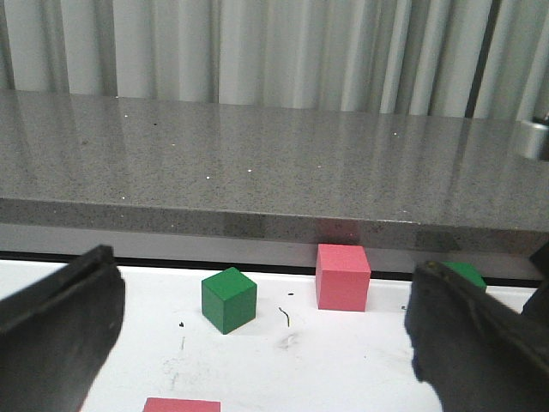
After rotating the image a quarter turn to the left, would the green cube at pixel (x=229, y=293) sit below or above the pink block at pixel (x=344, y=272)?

below

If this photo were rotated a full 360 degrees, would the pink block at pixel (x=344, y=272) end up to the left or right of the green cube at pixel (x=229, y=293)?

right

